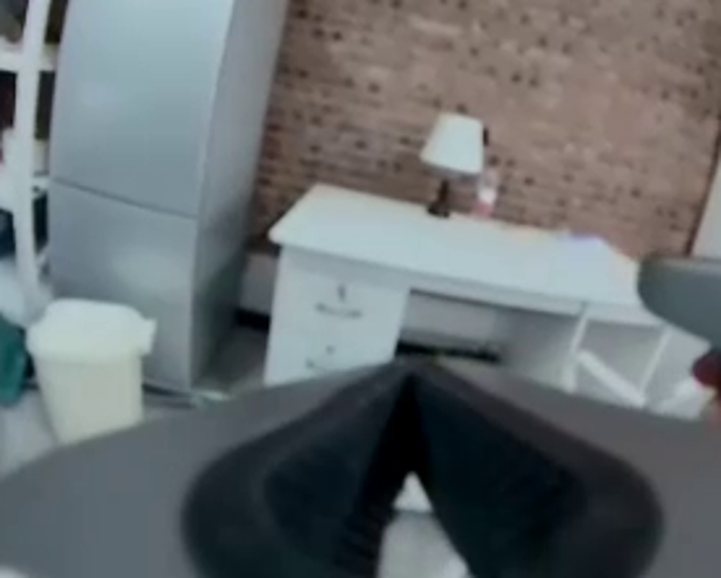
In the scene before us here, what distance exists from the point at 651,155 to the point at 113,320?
2.07 meters

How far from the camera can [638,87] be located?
126.7 centimetres

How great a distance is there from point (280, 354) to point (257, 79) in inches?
34.03

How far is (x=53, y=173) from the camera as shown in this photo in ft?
3.25

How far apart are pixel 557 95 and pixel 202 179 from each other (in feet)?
4.43

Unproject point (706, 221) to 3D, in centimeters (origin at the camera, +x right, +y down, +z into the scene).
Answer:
(159.1, -20.8, 142.1)

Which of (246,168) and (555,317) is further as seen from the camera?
(246,168)

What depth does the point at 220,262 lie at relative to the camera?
1.34 metres

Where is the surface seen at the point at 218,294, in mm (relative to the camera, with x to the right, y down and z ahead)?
(-502, 32, 1404)

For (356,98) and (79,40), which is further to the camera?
(356,98)

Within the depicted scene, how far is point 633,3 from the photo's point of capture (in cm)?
110.7

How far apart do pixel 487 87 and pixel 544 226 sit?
64.3cm

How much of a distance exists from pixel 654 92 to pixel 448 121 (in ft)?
3.38

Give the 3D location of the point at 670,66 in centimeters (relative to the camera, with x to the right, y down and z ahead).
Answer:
(135.8, -88.2, 120.8)

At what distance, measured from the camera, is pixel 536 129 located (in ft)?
4.55

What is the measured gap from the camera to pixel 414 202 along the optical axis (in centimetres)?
155.1

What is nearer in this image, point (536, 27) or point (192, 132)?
point (192, 132)

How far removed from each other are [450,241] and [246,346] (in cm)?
98.7

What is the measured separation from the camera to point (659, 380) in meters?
1.68

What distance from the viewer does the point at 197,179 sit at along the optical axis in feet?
3.19

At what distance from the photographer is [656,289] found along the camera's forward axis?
0.12m
